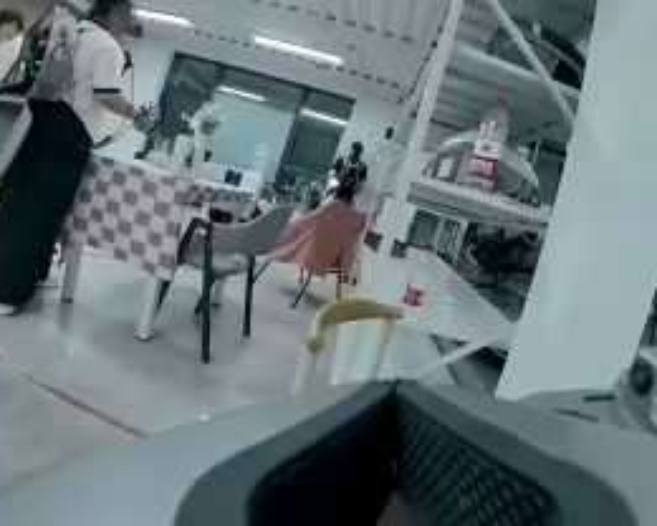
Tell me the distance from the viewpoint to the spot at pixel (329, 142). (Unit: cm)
500.6cm
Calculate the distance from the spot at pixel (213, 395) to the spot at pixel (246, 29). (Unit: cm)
476.5cm
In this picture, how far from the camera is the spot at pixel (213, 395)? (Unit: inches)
61.3in
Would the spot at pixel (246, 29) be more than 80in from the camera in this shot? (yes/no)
yes
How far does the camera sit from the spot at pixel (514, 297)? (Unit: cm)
391.9cm
